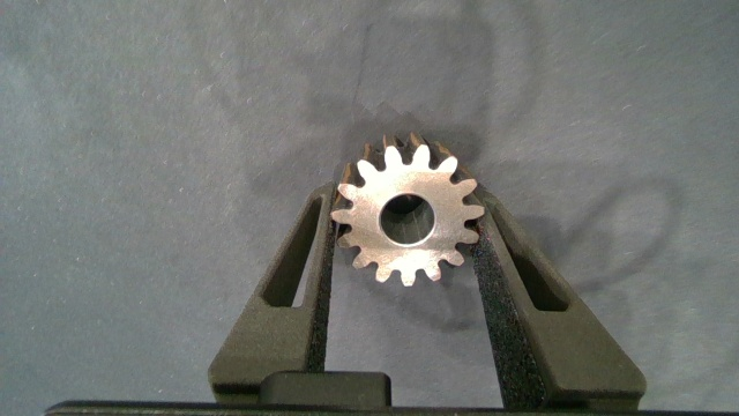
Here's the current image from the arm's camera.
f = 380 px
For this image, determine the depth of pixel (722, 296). 14.9 cm.
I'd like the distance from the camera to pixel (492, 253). 9.6 cm.
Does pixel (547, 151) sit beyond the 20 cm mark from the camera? No.
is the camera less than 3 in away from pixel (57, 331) No.
